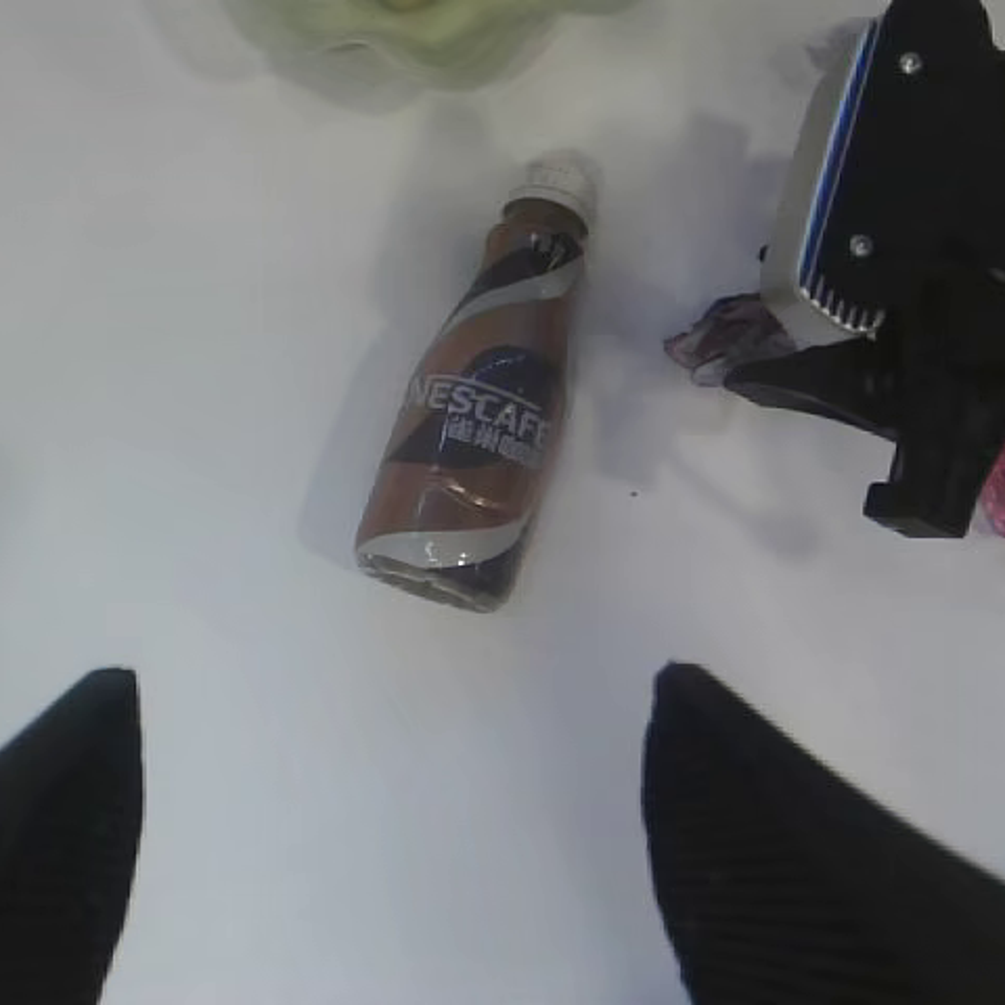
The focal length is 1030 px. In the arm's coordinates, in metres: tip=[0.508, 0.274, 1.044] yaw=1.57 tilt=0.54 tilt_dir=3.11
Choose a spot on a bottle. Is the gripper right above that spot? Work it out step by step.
Bottle: at (465, 470)
Going straight down, the gripper lands at: (373, 675)
Gap right in the image ≈ 0.030 m
Gap up in the image ≈ 0.069 m
Image right, in the arm's axes = (cos(yaw), sin(yaw)) = (cos(1.57), sin(1.57)) = (0.001, 1.000)
Image up, in the arm's axes = (-sin(yaw), cos(yaw)) = (-1.000, 0.001)
Move = gap right · image right + gap up · image up = 0.030 · (0.001, 1.000) + 0.069 · (-1.000, 0.001) = (-0.069, 0.030) m
New position = tip + move = (0.508, 0.274) + (-0.069, 0.030) = (0.439, 0.304) m
Length of the move = √((-0.069)² + 0.030²) = 0.075 m
Lined up (within 0.02 m)? 0.075 ≥ 0.02, so no
